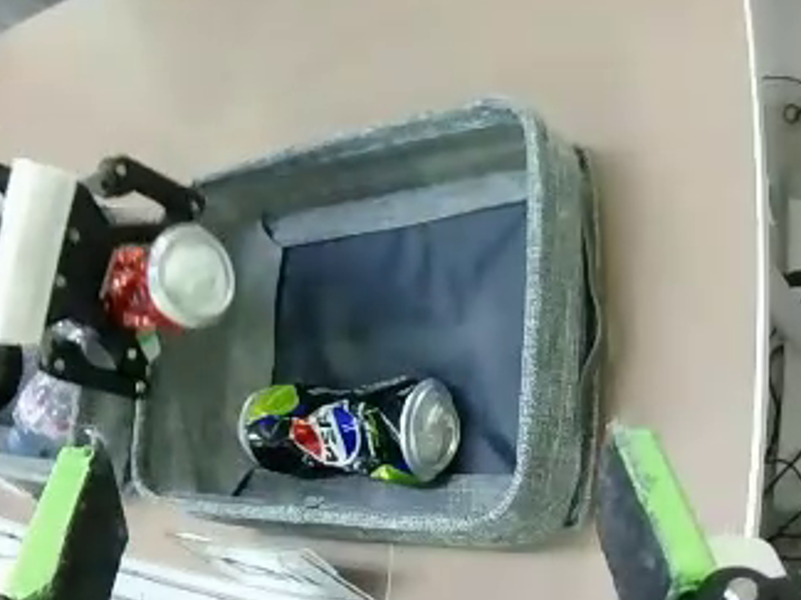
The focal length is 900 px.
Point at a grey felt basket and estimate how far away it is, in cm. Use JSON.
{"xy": [485, 156], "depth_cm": 51.7}
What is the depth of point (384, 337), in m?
0.565
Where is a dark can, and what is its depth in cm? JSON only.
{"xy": [391, 430], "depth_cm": 48.8}
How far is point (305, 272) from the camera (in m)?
0.623
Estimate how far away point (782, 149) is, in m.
1.235
